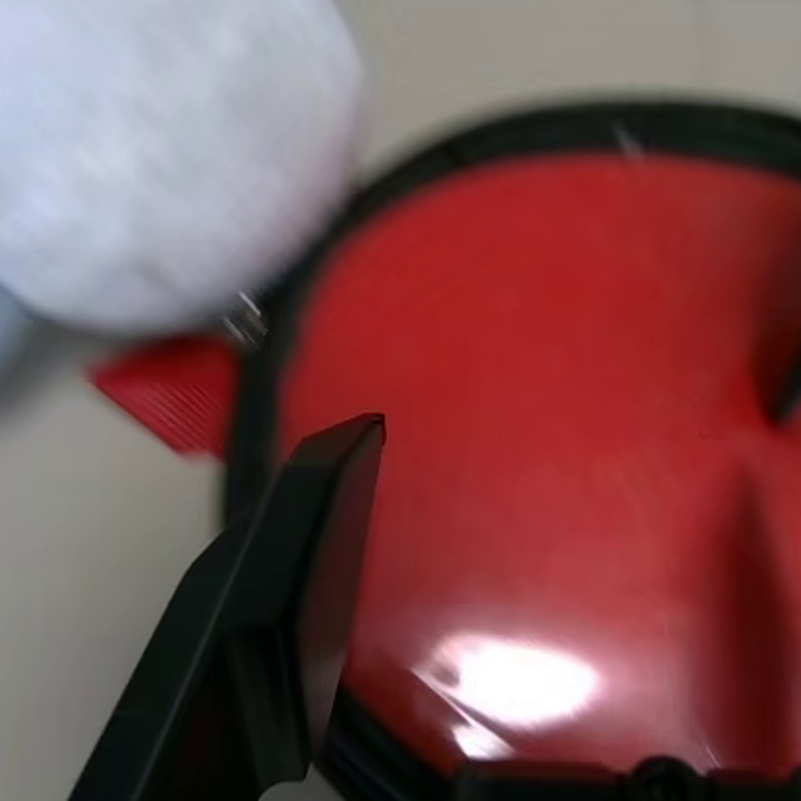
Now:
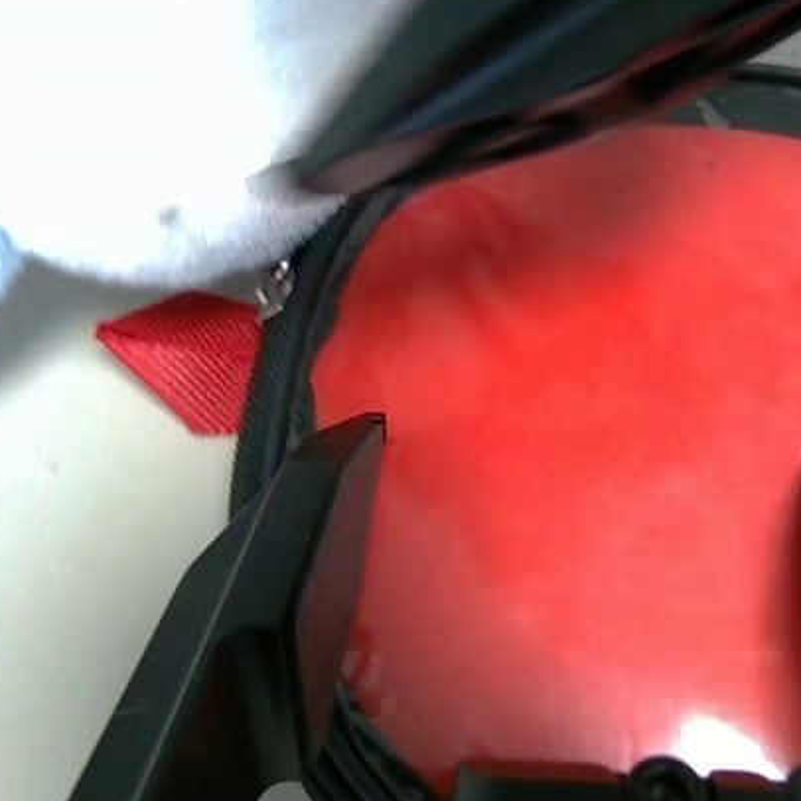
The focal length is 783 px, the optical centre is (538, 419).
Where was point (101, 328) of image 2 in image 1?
[89, 372]
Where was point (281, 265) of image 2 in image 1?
[245, 306]
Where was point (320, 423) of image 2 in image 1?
[284, 439]
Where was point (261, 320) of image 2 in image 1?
[230, 354]
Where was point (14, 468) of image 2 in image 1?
[22, 492]
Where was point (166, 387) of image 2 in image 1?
[149, 416]
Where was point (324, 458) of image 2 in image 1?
on the gripper
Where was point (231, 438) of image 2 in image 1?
[210, 456]
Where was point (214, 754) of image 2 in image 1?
on the gripper
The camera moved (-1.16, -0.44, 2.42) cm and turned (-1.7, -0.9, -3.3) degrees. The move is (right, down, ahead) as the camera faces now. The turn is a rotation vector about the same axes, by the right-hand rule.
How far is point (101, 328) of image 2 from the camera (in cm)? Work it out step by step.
Same point in image 1: (89, 372)
Lens distortion: small
With the camera's turn undone = (89, 372) rotated by (1.7, 0.9, 3.3) degrees = (108, 324)
Parallax in x = 108 - 101 = 7 px, too small to triangulate
Estimated depth ≈ 13.7 cm
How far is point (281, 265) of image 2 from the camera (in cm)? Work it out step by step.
Same point in image 1: (245, 306)
Lens distortion: small
With the camera's turn undone = (245, 306) rotated by (1.7, 0.9, 3.3) degrees = (265, 267)
Parallax in x = 265 - 281 = -16 px
Pixels from centre = 265 - 538 = -273 px
Depth = (focal length · move right - pixels from centre · move ahead) / parallax = (783 · (-1.16) - (-273) · 2.42) / (-16) = (-908.28 - (-660.66)) / (-16) = -247.62 / (-16) = 15.5 cm
